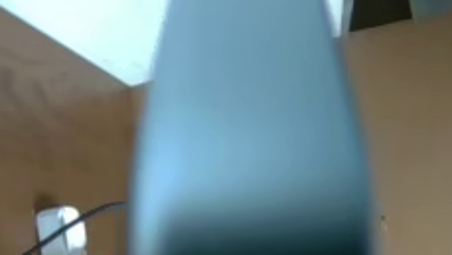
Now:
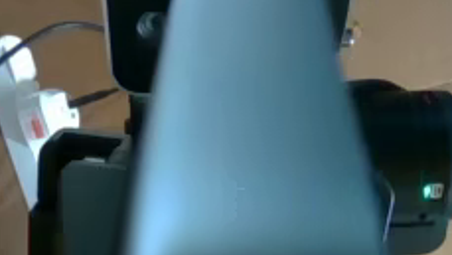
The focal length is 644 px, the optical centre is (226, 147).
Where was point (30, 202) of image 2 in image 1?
out of view
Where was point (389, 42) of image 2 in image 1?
[415, 238]
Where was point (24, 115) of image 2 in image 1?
out of view
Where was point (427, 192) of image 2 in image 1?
out of view
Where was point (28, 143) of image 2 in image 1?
out of view
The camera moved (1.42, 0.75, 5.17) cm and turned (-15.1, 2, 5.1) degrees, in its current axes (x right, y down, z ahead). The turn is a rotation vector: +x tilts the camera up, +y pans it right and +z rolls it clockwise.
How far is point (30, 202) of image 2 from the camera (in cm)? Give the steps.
In image 1: out of view, so can't triangulate
Estimated depth ≈ 59.7 cm
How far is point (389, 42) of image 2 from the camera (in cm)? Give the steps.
In image 1: (415, 238)
Lens distortion: small
With the camera's turn undone = (415, 238) rotated by (15.1, -2, -5.1) degrees = (391, 51)
Parallax in y = 51 - 42 = 9 px, too small to triangulate
Estimated depth ≈ 90.6 cm
